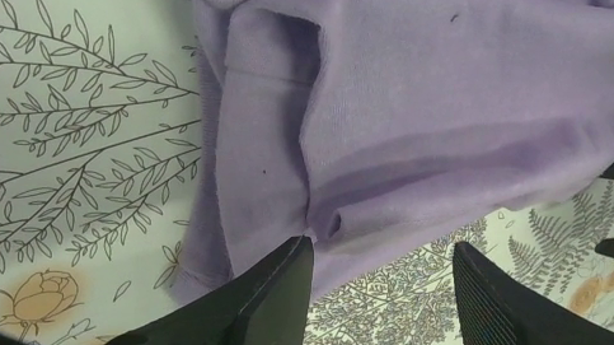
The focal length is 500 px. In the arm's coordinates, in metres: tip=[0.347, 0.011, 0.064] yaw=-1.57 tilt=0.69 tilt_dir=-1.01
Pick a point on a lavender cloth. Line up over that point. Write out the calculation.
Lavender cloth: pixel (436, 52)
Where the gripper would land: (332, 209)
Offset right in the picture ≈ 0.046 m
Offset up in the picture ≈ 0.046 m
Picture right, in the arm's axes = (cos(yaw), sin(yaw)) = (cos(-1.57), sin(-1.57)) = (0.001, -1.000)
Picture up, in the arm's axes = (-sin(yaw), cos(yaw)) = (1.000, 0.001)
Move = offset right * picture right + offset up * picture up = 0.046 * (0.001, -1.000) + 0.046 * (1.000, 0.001) = (0.046, -0.046) m
New position = tip + move = (0.347, 0.011) + (0.046, -0.046) = (0.393, -0.035) m
Distance to move = sqrt(0.046^2 + (-0.046)^2) = 0.065 m
Already lined up (within 0.02 m)? 0.065 >= 0.02, so no
